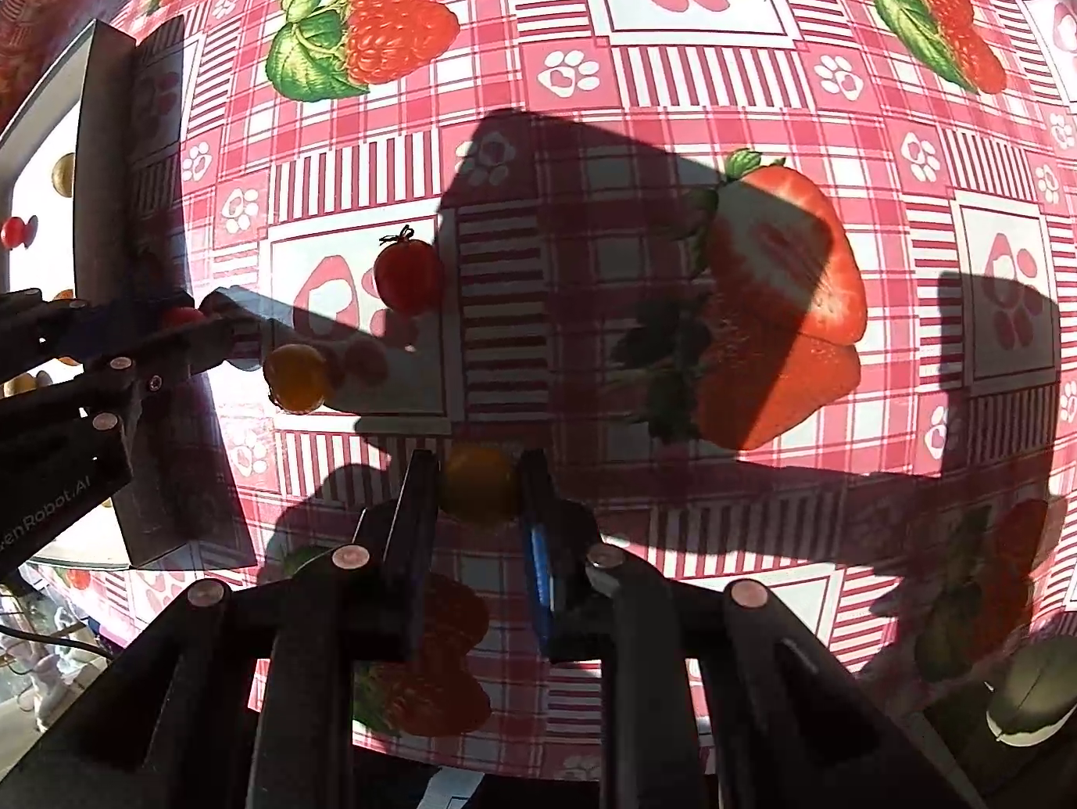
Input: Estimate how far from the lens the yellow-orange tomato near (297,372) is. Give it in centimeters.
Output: Roughly 13.8 centimeters.
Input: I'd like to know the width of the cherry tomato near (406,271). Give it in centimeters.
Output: Roughly 2.0 centimeters.
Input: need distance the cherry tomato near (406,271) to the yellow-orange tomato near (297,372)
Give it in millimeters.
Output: Roughly 45 millimeters.
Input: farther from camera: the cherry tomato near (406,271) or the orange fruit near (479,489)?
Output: The cherry tomato.
